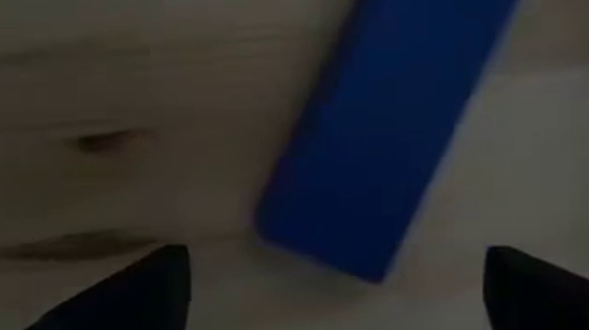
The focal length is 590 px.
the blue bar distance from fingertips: 35 millimeters
